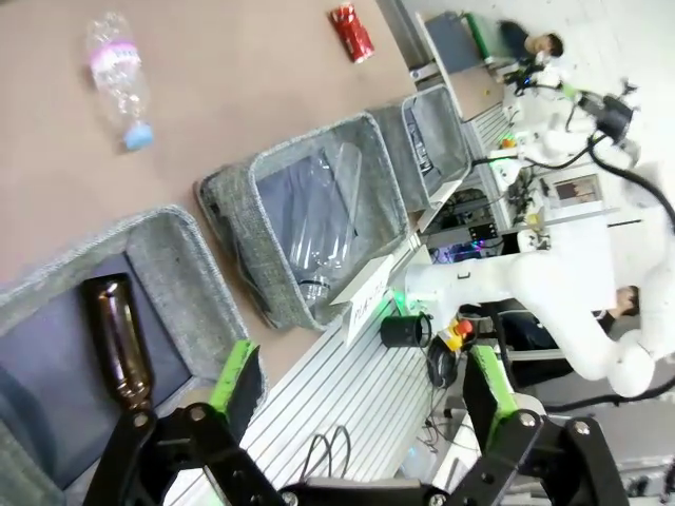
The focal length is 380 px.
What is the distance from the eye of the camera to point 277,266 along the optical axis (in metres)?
0.410

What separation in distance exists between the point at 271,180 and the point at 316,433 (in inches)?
19.75

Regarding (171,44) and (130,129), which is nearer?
(130,129)

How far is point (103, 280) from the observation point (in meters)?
0.317

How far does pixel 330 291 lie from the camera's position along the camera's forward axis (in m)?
0.557

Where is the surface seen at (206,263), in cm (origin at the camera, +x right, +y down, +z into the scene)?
(-11.8, 0.4, 33.2)

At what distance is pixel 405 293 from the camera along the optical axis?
0.991m

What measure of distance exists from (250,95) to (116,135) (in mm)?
222

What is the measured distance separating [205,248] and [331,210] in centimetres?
31.5

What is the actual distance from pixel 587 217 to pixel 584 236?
3.98 inches

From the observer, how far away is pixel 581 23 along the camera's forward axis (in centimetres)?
207.2

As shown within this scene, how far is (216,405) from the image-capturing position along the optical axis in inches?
4.12

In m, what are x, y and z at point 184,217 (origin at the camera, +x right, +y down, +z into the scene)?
(-0.132, -0.035, 0.310)

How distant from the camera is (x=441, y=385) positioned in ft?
3.563

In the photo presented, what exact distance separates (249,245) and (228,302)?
92 mm

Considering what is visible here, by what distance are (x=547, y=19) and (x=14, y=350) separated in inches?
131.72

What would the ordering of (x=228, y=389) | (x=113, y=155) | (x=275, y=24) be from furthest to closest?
(x=275, y=24)
(x=113, y=155)
(x=228, y=389)

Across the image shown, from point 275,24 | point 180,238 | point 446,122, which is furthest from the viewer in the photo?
point 446,122

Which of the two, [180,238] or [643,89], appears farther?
[643,89]

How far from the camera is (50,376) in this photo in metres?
0.285

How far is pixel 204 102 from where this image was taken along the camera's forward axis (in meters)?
0.462

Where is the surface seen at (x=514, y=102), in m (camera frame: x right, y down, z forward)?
(1.176, -1.037, 2.215)

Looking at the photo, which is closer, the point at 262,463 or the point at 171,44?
the point at 171,44
